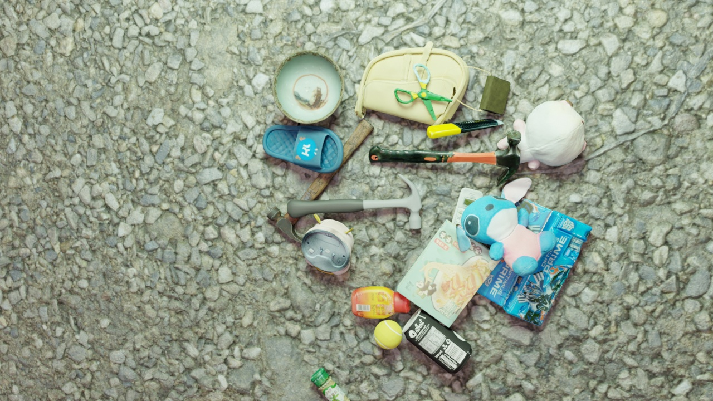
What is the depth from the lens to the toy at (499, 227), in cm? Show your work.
Edge pixels: (459, 249), (536, 216)
True size across the line of sight ≈ 17.5 cm
Apparent size = √((536 − 459)² + (249 − 216)²) = 84 px
Focal length ≈ 510 px
Depth = focal length × true size / apparent size = 510 × 17.5 / 84 = 106.2 cm
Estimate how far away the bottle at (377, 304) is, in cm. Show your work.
Edge pixels: (351, 302), (410, 302)
True size across the line of sight ≈ 13.6 cm
Apparent size = 410 − 351 = 59 px
Depth = focal length × true size / apparent size = 510 × 13.6 / 59 = 117.6 cm
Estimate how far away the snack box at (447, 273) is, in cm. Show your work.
Edge pixels: (477, 242), (425, 311)
True size across the line of sight ≈ 19.2 cm
Apparent size = √((477 − 425)² + (311 − 242)²) = 86 px
Depth = focal length × true size / apparent size = 510 × 19.2 / 86 = 113.9 cm
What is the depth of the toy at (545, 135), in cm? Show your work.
Edge pixels: (513, 127), (584, 127)
True size across the line of sight ≈ 15.1 cm
Apparent size = 584 − 513 = 71 px
Depth = focal length × true size / apparent size = 510 × 15.1 / 71 = 108.5 cm
